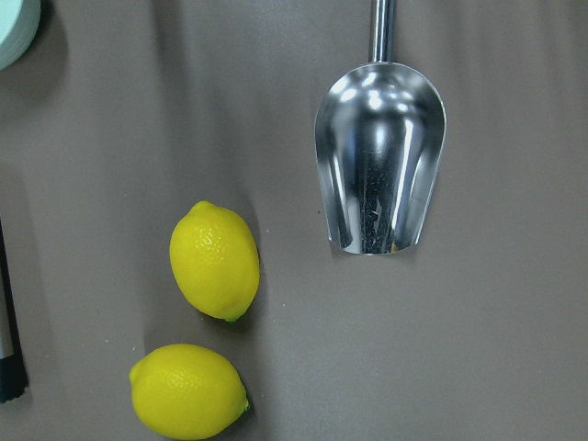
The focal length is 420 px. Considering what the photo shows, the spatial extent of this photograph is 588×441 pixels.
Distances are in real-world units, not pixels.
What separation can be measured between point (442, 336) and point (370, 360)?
2.46 inches

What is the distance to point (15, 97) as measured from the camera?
1.205 ft

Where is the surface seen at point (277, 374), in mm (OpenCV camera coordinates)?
(-15, 131, 359)

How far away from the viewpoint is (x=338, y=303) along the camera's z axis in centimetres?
35.6

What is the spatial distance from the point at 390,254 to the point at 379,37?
16.9 centimetres

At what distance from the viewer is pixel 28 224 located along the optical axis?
1.207 ft

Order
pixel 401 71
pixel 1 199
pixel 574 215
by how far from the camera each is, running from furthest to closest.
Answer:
pixel 1 199 > pixel 574 215 > pixel 401 71

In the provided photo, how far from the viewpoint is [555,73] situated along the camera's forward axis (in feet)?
1.14

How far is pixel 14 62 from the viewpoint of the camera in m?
0.37

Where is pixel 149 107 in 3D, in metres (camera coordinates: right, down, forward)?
(-0.124, -0.095, 0.362)

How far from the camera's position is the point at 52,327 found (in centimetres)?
36.8

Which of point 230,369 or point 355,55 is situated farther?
point 355,55

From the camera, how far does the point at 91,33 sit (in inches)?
14.32

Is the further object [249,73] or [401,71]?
[249,73]

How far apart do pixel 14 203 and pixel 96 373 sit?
0.537 feet

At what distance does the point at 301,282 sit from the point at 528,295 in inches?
7.35

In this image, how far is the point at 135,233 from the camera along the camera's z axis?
0.36 m

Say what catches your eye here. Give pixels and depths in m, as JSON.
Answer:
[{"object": "metal scoop", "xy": [380, 171], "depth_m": 0.326}]
